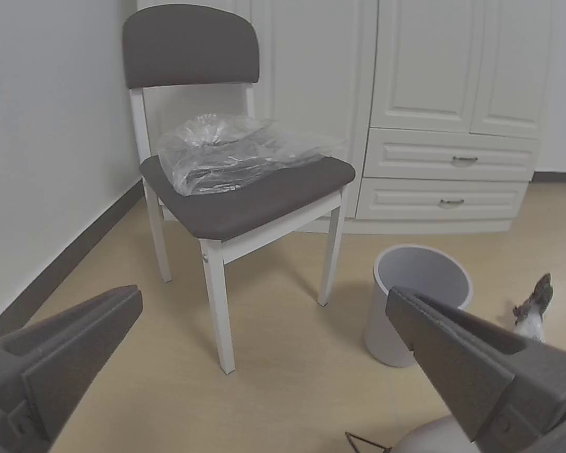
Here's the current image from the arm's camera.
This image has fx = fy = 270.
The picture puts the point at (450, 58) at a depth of 70.0 cm.
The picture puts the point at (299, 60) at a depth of 73.2 cm.
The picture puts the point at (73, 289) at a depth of 76.0 cm.
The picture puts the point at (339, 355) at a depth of 68.5 cm.
